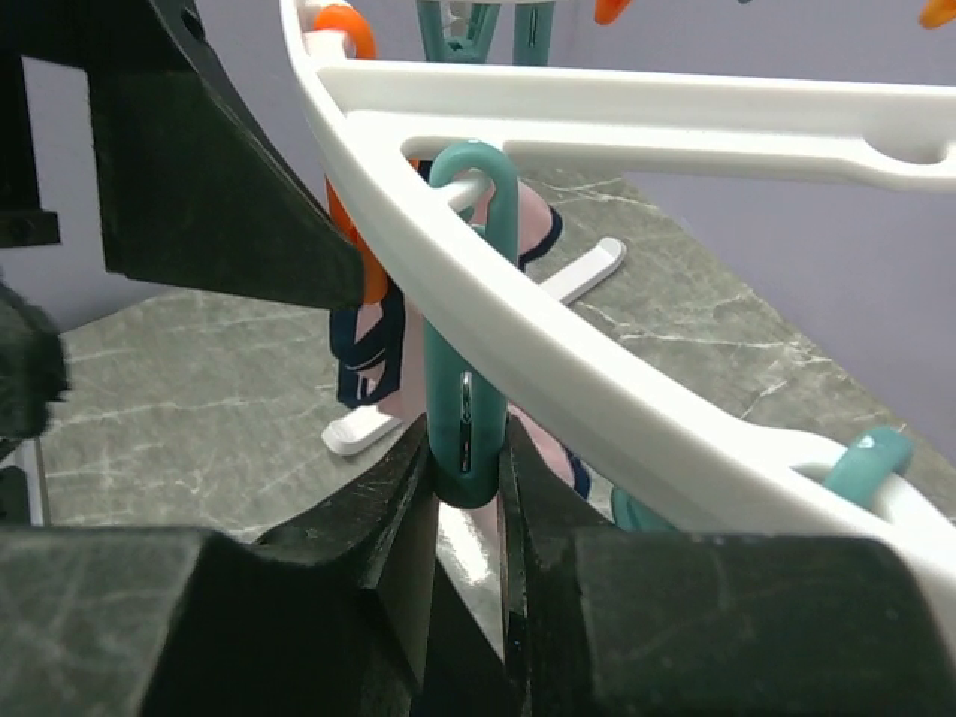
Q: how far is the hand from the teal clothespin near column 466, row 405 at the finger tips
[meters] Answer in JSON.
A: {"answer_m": 0.040}
